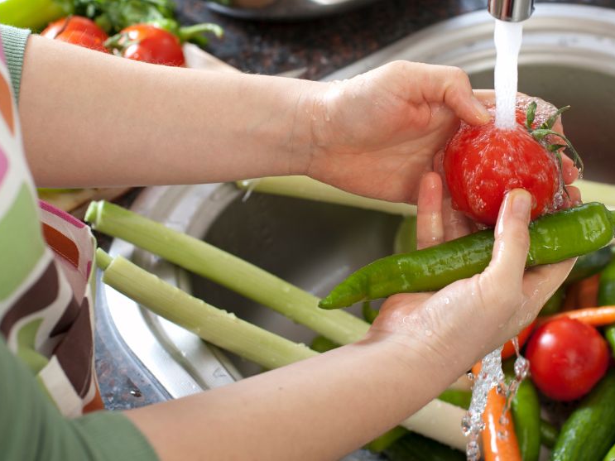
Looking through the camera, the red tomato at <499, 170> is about 0.82m away.
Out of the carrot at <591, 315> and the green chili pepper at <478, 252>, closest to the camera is the green chili pepper.
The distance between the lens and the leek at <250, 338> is 0.93m.
